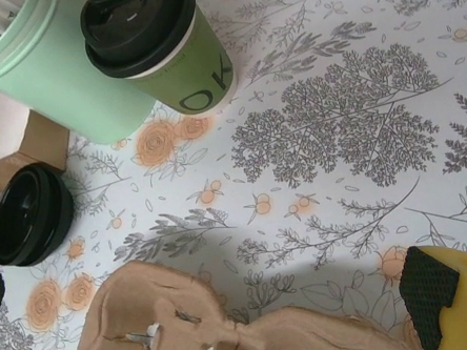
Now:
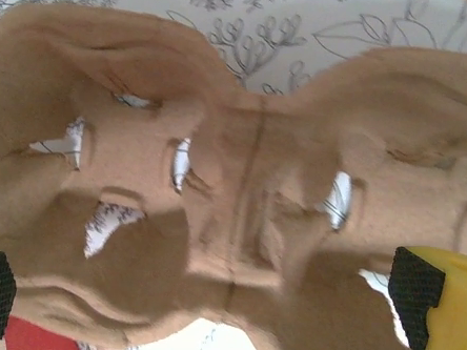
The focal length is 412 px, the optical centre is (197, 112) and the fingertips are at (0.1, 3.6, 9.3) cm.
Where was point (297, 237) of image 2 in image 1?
out of view
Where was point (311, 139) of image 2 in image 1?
out of view
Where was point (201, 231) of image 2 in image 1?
out of view
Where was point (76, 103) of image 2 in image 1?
[155, 313]
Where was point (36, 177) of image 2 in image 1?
out of view
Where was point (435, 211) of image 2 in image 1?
out of view
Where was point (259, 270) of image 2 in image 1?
out of view
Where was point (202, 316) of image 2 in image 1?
out of view
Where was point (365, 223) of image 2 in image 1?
out of view
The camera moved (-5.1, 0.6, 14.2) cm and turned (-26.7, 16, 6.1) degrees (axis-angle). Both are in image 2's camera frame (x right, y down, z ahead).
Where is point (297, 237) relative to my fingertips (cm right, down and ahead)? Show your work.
Same point in image 1: out of view, so can't triangulate
Estimated depth ≈ 13.3 cm
Right of the camera = (x - centre x) * depth / focal length = (297 - 197) * 13.3 / 412 = 3.2 cm
Down from the camera = (y - centre y) * depth / focal length = (237 - 112) * 13.3 / 412 = 4.0 cm
From the fingertips = (right, down, depth) - fingertips = (3.2, 4.0, 13.3) - (0.1, 3.6, 9.3) = (3.1, 0.4, 4.0) cm
Between the fingers? no
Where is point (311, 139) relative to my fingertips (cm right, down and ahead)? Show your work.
Same point in image 1: out of view, so can't triangulate
Estimated depth ≈ 12.5 cm
Right of the camera = (x - centre x) * depth / focal length = (311 - 197) * 12.5 / 412 = 3.5 cm
Down from the camera = (y - centre y) * depth / focal length = (139 - 112) * 12.5 / 412 = 0.8 cm
From the fingertips = (right, down, depth) - fingertips = (3.5, 0.8, 12.5) - (0.1, 3.6, 9.3) = (3.4, -2.8, 3.2) cm
Between the fingers? no
